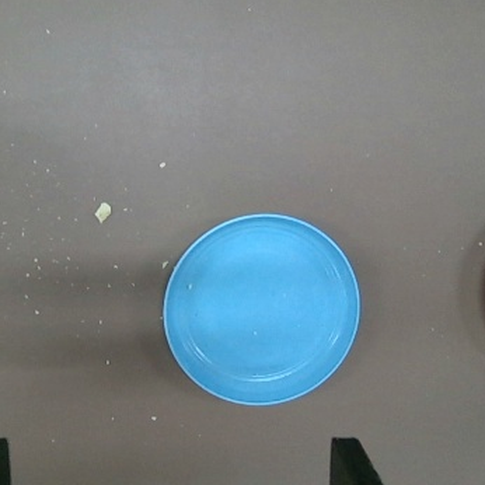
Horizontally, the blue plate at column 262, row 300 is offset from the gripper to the right.
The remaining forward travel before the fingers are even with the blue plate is 40 cm.
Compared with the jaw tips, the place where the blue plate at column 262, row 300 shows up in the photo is higher.
